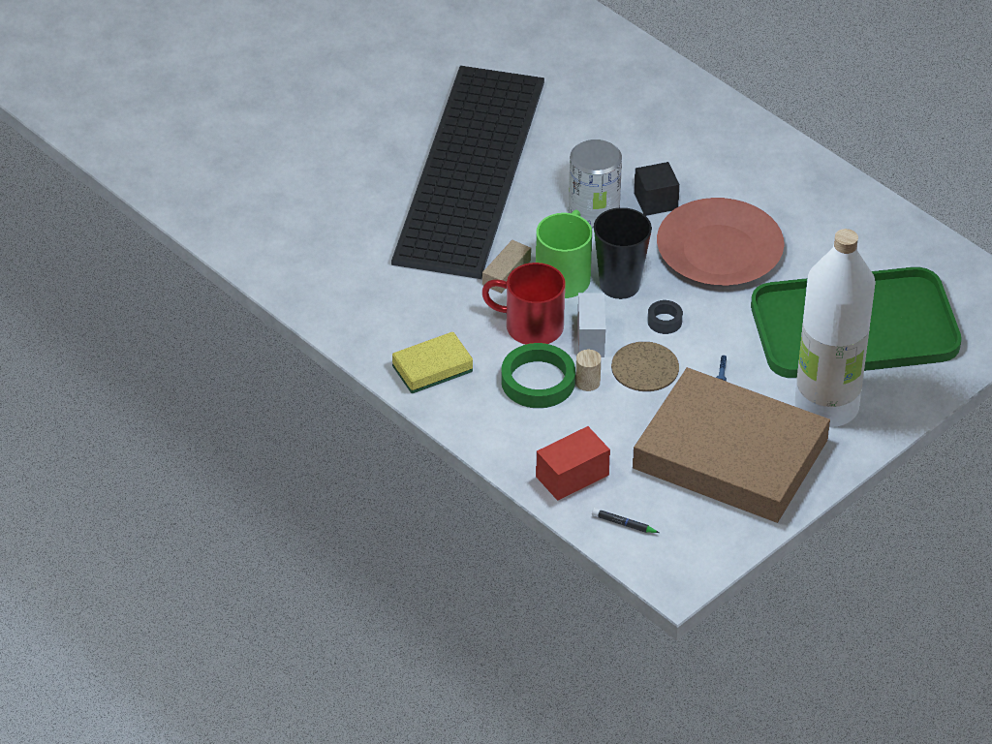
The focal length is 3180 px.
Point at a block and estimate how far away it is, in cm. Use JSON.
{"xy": [591, 323], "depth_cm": 433.9}
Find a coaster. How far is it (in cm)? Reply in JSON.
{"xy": [645, 366], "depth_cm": 435.3}
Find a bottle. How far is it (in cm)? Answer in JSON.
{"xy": [835, 332], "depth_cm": 415.2}
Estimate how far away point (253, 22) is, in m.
4.867
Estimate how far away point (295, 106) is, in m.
4.732
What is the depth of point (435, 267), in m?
4.477
